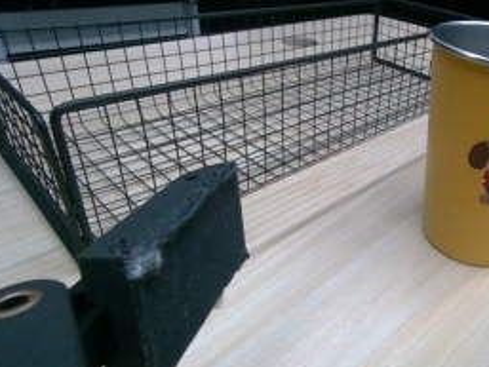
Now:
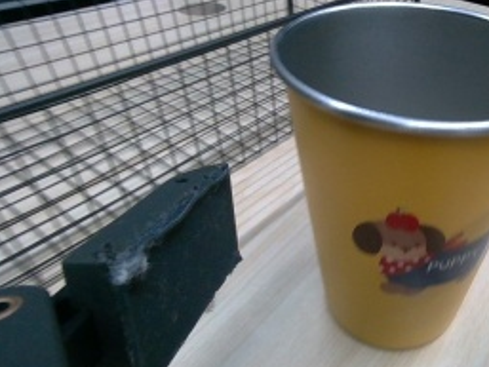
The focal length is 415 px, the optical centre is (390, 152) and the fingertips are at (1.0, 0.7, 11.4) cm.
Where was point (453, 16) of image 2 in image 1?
out of view
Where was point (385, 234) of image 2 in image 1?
out of view
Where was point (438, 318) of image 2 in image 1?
out of view
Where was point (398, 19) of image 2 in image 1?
out of view
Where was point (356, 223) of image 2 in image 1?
[473, 144]
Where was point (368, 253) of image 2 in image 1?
[476, 169]
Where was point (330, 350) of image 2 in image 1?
[427, 261]
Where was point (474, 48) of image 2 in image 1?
out of view
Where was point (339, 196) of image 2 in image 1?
[465, 123]
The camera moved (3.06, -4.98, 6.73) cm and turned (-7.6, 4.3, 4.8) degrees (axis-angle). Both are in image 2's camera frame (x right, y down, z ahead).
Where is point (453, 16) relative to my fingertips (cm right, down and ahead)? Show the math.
In image 1: out of view, so can't triangulate
Depth by eye ≈ 15.1 cm
Right of the camera = (x - centre x) · depth / focal length = (453 - 390) · 15.1 / 415 = 2.3 cm
Down from the camera = (y - centre y) · depth / focal length = (16 - 152) · 15.1 / 415 = -4.9 cm
From the fingertips = (right, down, depth) - fingertips = (2.3, -4.9, 15.1) - (1.0, 0.7, 11.4) = (1.3, -5.6, 3.7) cm
Between the fingers? no
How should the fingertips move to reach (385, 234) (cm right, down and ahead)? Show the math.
In image 1: out of view, so can't triangulate
Depth by eye ≈ 11.3 cm
Right of the camera = (x - centre x) · depth / focal length = (385 - 390) · 11.3 / 415 = -0.1 cm
Down from the camera = (y - centre y) · depth / focal length = (234 - 152) · 11.3 / 415 = 2.2 cm
From the fingertips = (right, down, depth) - fingertips = (-0.1, 2.2, 11.3) - (1.0, 0.7, 11.4) = (-1.1, 1.5, -0.1) cm
Between the fingers? maybe
